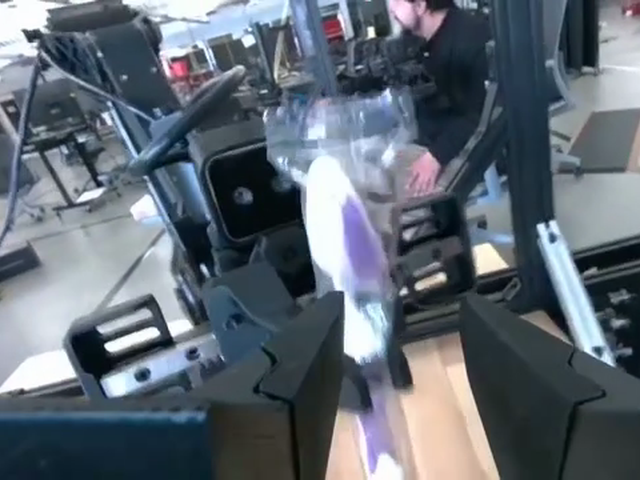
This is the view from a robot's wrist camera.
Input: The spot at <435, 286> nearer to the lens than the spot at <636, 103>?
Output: Yes
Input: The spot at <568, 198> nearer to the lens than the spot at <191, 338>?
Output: No
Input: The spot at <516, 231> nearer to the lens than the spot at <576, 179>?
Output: Yes
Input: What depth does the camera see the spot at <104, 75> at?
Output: 351 millimeters
